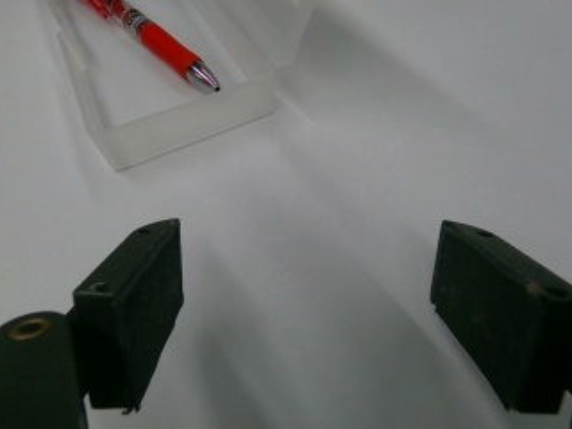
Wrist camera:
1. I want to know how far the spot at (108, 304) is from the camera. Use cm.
6.0 centimeters
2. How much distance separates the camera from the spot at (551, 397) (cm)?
6.8 centimeters
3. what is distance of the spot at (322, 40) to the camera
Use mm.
187 millimeters
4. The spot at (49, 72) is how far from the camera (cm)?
18.0 centimeters
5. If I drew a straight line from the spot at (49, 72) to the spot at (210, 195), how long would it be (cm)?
11.3 centimeters
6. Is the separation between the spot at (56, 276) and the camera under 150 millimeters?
Yes
